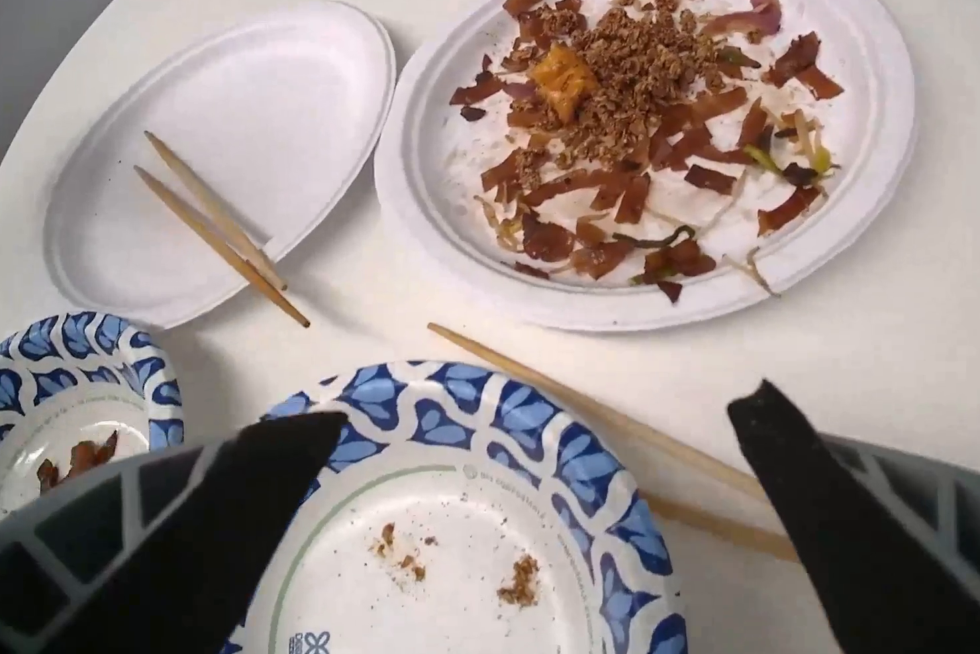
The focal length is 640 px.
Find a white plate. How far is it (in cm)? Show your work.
Position in the image: (274, 108)
Opposite edges: (67, 297), (375, 21)
Span in pixels = sqrt((375 - 67)^2 + (297 - 21)^2) = 414 px
True span ≈ 24.0 cm
Distance from the camera = focal length * true span / span in pixels = 640 * 24.0 / 414 = 37.1 cm
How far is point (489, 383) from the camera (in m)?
0.215
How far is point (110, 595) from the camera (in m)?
0.061
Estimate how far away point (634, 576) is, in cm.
17.1
